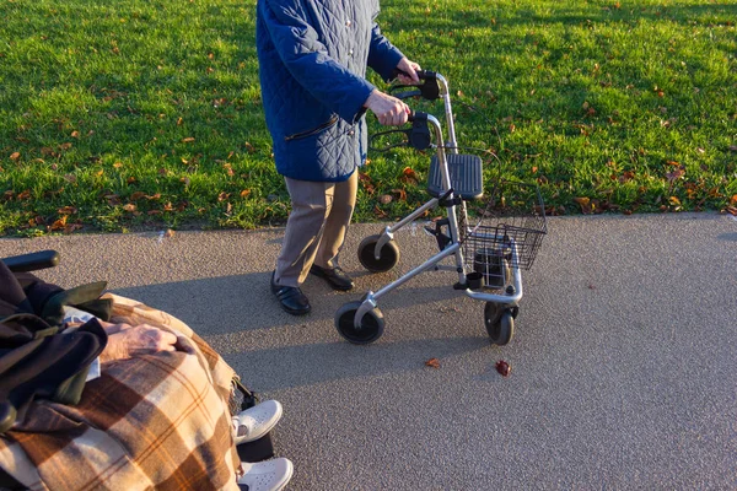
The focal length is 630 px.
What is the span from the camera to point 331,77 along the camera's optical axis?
2.71 m

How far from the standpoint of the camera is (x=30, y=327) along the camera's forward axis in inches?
74.6

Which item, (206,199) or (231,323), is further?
(206,199)

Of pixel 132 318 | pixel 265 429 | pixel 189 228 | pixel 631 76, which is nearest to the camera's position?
pixel 132 318

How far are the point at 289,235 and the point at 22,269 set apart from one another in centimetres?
143

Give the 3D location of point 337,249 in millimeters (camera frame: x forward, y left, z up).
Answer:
(3785, 187, -26)

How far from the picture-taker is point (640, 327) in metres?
3.47

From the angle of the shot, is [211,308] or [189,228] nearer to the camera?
[211,308]

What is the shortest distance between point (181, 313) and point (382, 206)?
1.70 meters

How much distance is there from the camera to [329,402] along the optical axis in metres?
3.01

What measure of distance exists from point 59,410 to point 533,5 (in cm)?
879

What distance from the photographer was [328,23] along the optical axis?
2.91m

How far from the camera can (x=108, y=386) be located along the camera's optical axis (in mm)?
1843

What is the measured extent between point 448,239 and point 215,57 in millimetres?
4978

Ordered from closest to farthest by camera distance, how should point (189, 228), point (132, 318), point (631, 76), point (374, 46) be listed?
1. point (132, 318)
2. point (374, 46)
3. point (189, 228)
4. point (631, 76)

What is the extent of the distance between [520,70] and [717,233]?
320 centimetres

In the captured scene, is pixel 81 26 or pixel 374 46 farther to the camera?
pixel 81 26

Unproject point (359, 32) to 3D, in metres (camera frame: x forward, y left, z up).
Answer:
(3.12, 0.05, 1.05)

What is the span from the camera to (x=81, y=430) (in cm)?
174

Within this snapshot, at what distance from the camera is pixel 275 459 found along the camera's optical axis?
8.41ft

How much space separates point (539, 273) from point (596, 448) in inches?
55.3

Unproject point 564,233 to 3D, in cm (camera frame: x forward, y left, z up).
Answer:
(434, -134, 8)

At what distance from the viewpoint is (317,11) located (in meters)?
2.85
